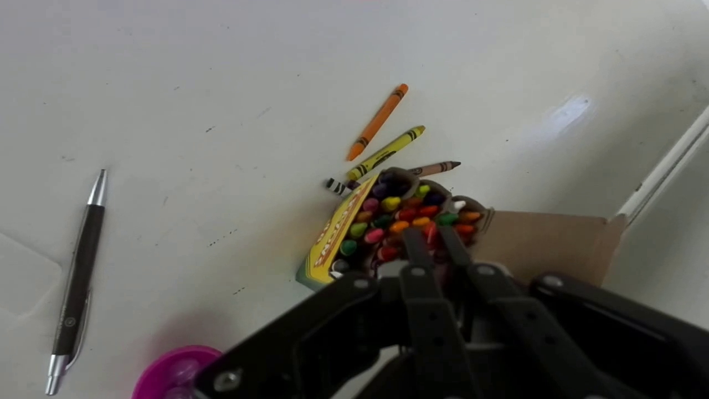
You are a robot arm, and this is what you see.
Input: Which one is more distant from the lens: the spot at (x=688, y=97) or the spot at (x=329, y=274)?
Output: spot at (x=688, y=97)
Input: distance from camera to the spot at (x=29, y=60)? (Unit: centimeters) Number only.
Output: 27.1
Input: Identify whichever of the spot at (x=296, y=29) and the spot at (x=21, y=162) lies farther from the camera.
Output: spot at (x=296, y=29)
